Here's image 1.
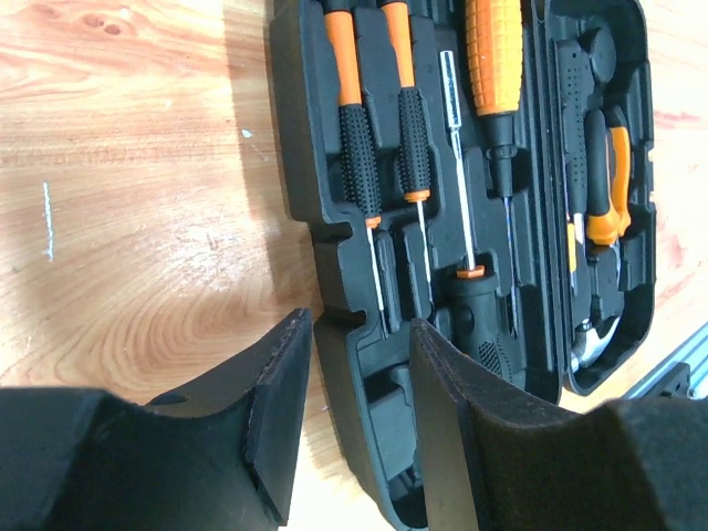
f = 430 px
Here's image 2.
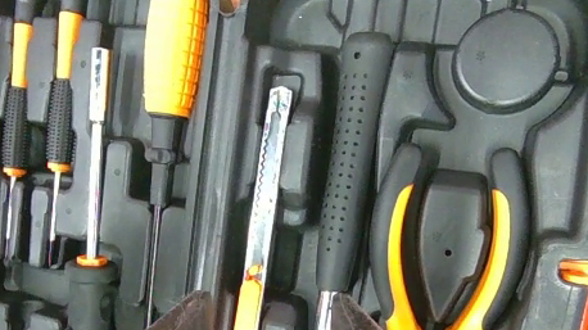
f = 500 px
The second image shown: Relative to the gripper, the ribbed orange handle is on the left.
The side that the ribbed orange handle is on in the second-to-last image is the right.
